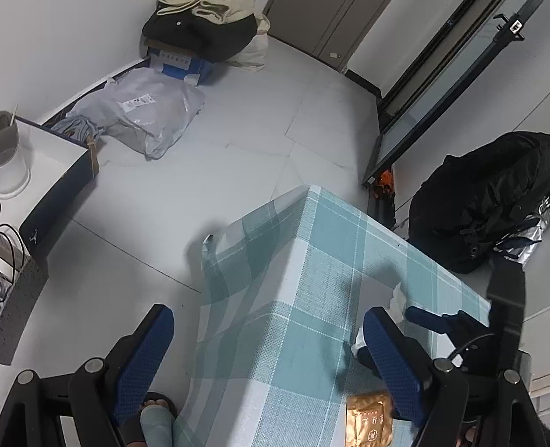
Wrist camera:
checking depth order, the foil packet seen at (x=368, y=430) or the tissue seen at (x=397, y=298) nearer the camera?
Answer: The foil packet is nearer.
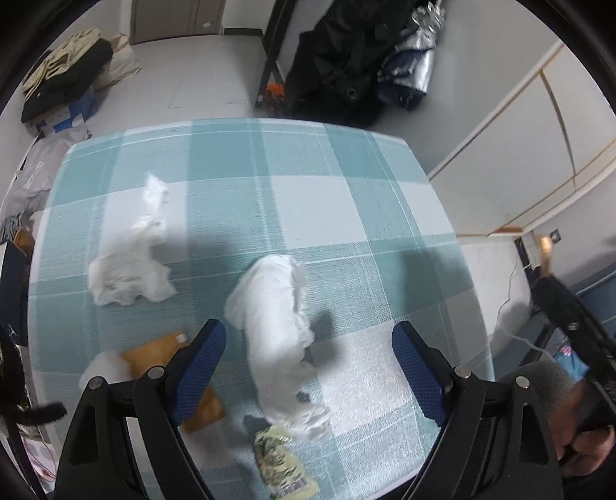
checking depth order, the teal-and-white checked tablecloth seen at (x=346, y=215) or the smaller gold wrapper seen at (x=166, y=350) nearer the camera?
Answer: The smaller gold wrapper is nearer.
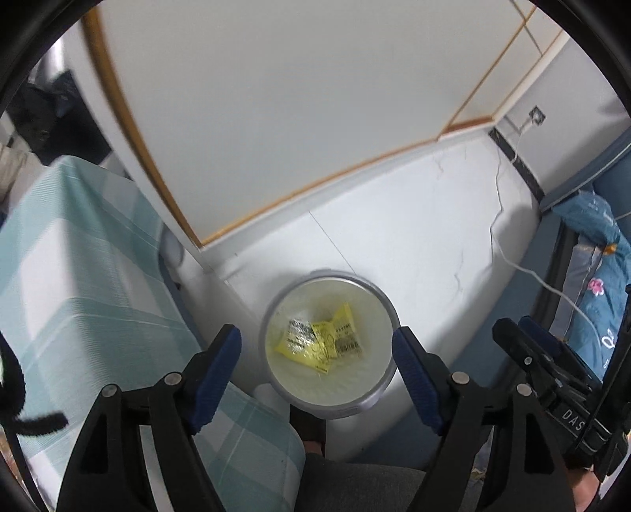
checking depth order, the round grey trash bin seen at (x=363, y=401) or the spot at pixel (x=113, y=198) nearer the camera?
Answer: The spot at pixel (x=113, y=198) is nearer.
